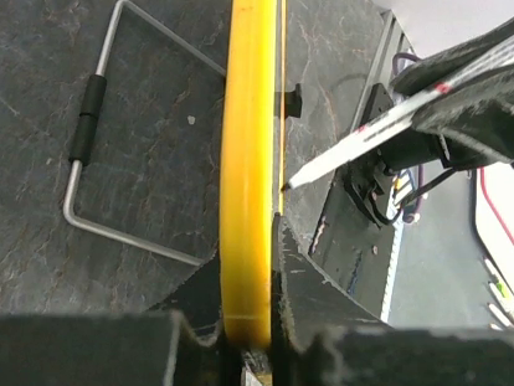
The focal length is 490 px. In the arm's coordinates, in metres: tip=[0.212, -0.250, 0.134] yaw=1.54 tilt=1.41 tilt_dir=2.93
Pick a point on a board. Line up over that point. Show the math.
Board: at (251, 163)
Going straight down, the gripper lands at: (52, 291)
Error right in the image ~ -0.063 m (measured in the arm's xy plane; from this camera angle, the point appears right of the landing spot)
Error up in the image ~ -0.022 m (measured in the arm's xy plane; from this camera angle, the point appears above the landing spot)
Image right, in the arm's axes = (cos(yaw), sin(yaw)) = (cos(1.54), sin(1.54)) = (0.031, 1.000)
Image up, in the arm's axes = (-sin(yaw), cos(yaw)) = (-1.000, 0.031)
Move = error right * image right + error up * image up = -0.063 * (0.031, 1.000) + (-0.022) * (-1.000, 0.031) = (0.020, -0.064) m
Goal = tip + move = (0.212, -0.250) + (0.020, -0.064) = (0.232, -0.314) m
Distance to move = sqrt(0.020**2 + (-0.064)**2) = 0.067 m
Already lined up (within 0.02 m)? 0.067 >= 0.02, so no
